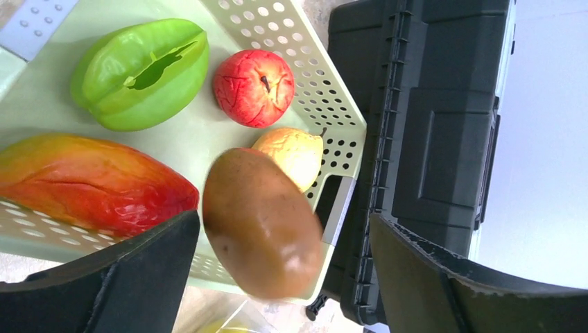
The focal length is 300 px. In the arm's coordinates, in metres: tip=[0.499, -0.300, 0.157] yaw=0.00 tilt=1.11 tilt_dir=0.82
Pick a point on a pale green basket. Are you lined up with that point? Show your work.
Pale green basket: at (266, 24)
Going straight down, the gripper lands at: (180, 193)
Error right in the image ≈ 0.083 m
Error up in the image ≈ 0.130 m
Image right, in the arm's axes = (cos(yaw), sin(yaw)) = (cos(0.00), sin(0.00)) = (1.000, 0.000)
Image up, in the arm's axes = (-sin(yaw), cos(yaw)) = (0.000, 1.000)
Move = error right × image right + error up × image up = 0.083 × (1.000, 0.000) + 0.130 × (0.000, 1.000) = (0.083, 0.130) m
Target = tip + move = (0.499, -0.300) + (0.083, 0.130) = (0.582, -0.170) m
Distance to move = √(0.083² + 0.130²) = 0.154 m
Lined up (within 0.02 m)? 0.154 ≥ 0.02, so no
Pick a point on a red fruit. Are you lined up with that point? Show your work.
Red fruit: at (254, 78)
Going straight down, the gripper lands at: (180, 193)
Error right in the image ≈ 0.060 m
Error up in the image ≈ 0.083 m
Image right, in the arm's axes = (cos(yaw), sin(yaw)) = (cos(0.00), sin(0.00)) = (1.000, 0.000)
Image up, in the arm's axes = (-sin(yaw), cos(yaw)) = (0.000, 1.000)
Move = error right × image right + error up × image up = 0.060 × (1.000, 0.000) + 0.083 × (0.000, 1.000) = (0.060, 0.083) m
Target = tip + move = (0.499, -0.300) + (0.060, 0.083) = (0.559, -0.217) m
Distance to move = √(0.060² + 0.083²) = 0.102 m
Lined up (within 0.02 m)? 0.102 ≥ 0.02, so no
